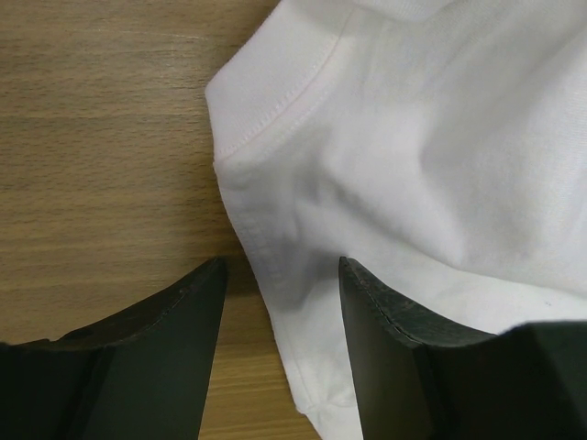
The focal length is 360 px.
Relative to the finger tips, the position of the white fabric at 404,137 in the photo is higher.
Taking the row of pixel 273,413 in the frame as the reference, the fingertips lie above it.
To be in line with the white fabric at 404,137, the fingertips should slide 48 mm to the right.
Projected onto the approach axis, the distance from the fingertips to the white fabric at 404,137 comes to 31 mm.
